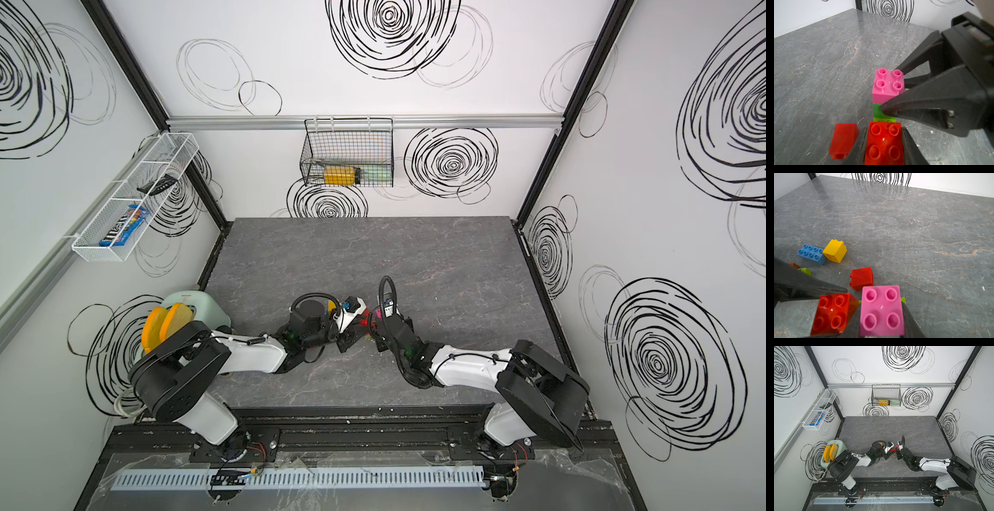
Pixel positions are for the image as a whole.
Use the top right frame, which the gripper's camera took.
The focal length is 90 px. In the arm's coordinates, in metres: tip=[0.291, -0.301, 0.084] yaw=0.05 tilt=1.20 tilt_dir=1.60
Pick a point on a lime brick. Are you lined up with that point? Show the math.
Lime brick: pixel (885, 119)
Where the gripper would land if it went straight down: (884, 135)
Gap right in the image ~ 0.001 m
Gap up in the image ~ 0.020 m
Image right, in the arm's axes = (cos(yaw), sin(yaw)) = (cos(0.05), sin(0.05)) = (0.999, 0.050)
Image up, in the arm's axes = (-sin(yaw), cos(yaw)) = (-0.050, 0.999)
Move = gap right * image right + gap up * image up = 0.001 * (0.999, 0.050) + 0.020 * (-0.050, 0.999) = (0.000, 0.020) m
Target = tip + move = (0.291, -0.301) + (0.000, 0.020) = (0.291, -0.281) m
Distance to move = sqrt(0.000**2 + 0.020**2) = 0.02000 m
Lined up (within 0.02 m)? 0.02000 >= 0.02, so no
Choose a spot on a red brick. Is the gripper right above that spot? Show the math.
Red brick: pixel (884, 144)
Where the gripper would land if it went straight down: (884, 135)
Gap right in the image ~ -0.001 m
Gap up in the image ~ -0.010 m
Image right, in the arm's axes = (cos(yaw), sin(yaw)) = (cos(0.05), sin(0.05)) = (0.999, 0.050)
Image up, in the arm's axes = (-sin(yaw), cos(yaw)) = (-0.050, 0.999)
Move = gap right * image right + gap up * image up = -0.001 * (0.999, 0.050) + (-0.010) * (-0.050, 0.999) = (0.000, -0.010) m
Target = tip + move = (0.291, -0.301) + (0.000, -0.010) = (0.291, -0.311) m
Distance to move = sqrt(0.000**2 + (-0.010)**2) = 0.010 m
Lined up (within 0.02 m)? 0.010 < 0.02, so yes
